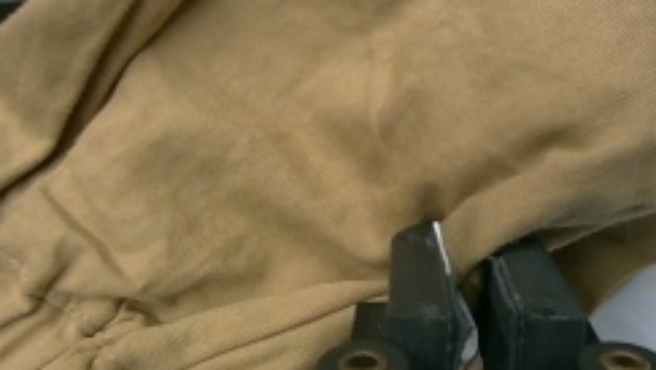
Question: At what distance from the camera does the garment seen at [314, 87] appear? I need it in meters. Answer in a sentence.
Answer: The garment seen at [314, 87] is at a depth of 0.12 meters.

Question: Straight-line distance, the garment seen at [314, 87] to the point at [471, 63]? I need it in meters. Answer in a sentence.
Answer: Taking depth into account, the garment seen at [314, 87] and the point at [471, 63] are 0.03 meters apart.

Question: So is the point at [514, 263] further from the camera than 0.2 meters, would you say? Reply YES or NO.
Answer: NO

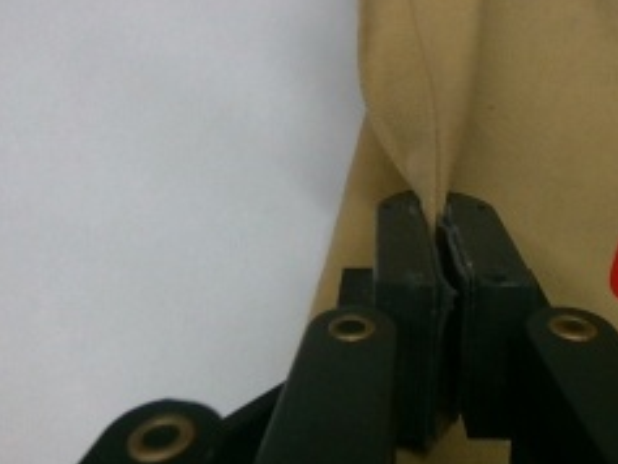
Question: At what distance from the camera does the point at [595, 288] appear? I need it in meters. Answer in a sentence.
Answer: The point at [595, 288] is at a depth of 0.11 meters.

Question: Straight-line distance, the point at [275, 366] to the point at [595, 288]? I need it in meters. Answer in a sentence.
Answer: Taking depth into account, the point at [275, 366] and the point at [595, 288] are 0.07 meters apart.

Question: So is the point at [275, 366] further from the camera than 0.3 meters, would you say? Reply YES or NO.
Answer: NO

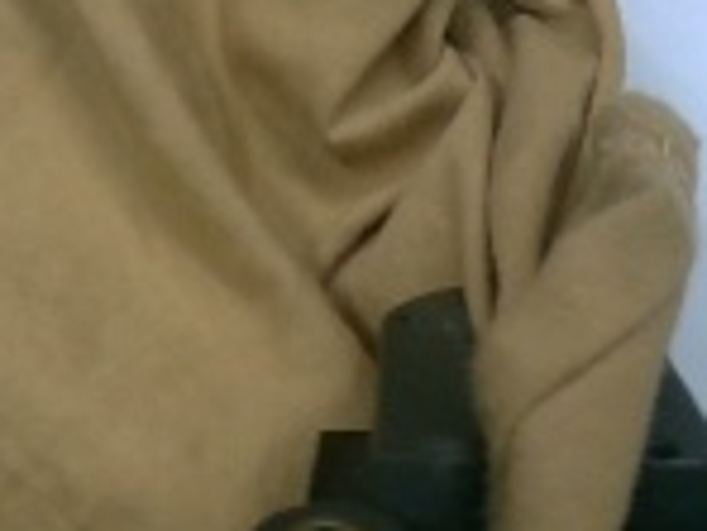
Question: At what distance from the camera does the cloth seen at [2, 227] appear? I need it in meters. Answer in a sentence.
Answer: The cloth seen at [2, 227] is at a depth of 0.11 meters.

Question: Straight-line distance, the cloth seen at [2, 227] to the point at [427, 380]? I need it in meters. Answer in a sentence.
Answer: Taking depth into account, the cloth seen at [2, 227] and the point at [427, 380] are 0.05 meters apart.

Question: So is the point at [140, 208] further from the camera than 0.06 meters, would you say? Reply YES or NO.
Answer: YES

